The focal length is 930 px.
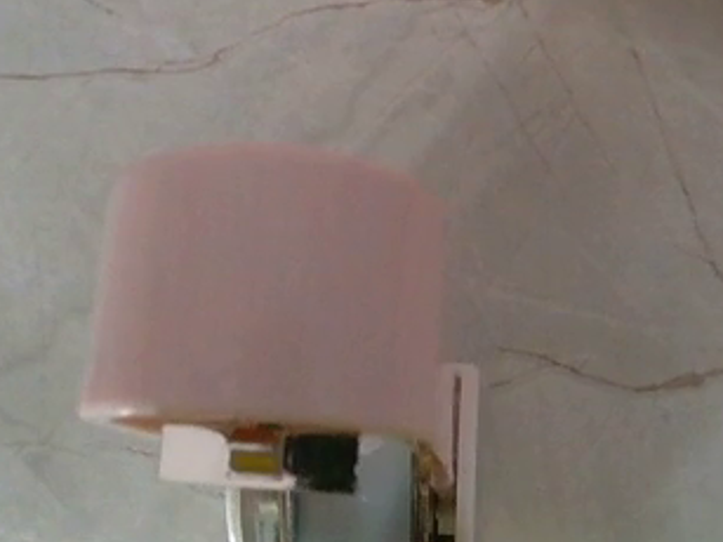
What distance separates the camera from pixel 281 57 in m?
0.120

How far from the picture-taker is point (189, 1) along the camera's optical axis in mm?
120

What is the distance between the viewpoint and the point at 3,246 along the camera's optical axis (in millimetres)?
128

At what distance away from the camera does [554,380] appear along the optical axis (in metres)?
0.120

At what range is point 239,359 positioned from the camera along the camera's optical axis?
51 millimetres

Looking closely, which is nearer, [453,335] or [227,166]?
[227,166]

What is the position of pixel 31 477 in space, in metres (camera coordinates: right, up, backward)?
(-0.048, -0.030, -0.132)

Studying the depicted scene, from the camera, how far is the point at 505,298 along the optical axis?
119 mm

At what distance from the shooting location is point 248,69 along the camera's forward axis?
0.120 metres

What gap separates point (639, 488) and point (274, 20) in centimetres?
7.7

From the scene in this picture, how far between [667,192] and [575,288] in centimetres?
1.6

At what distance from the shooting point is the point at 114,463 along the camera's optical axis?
130 mm

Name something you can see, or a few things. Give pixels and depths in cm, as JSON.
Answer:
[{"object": "pink stapler", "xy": [274, 279], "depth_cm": 5.1}]

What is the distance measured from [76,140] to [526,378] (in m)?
0.068

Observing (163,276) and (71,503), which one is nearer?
(163,276)

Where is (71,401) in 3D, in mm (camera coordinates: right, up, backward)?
(-41, -18, -130)

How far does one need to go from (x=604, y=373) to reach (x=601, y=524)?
0.066 ft
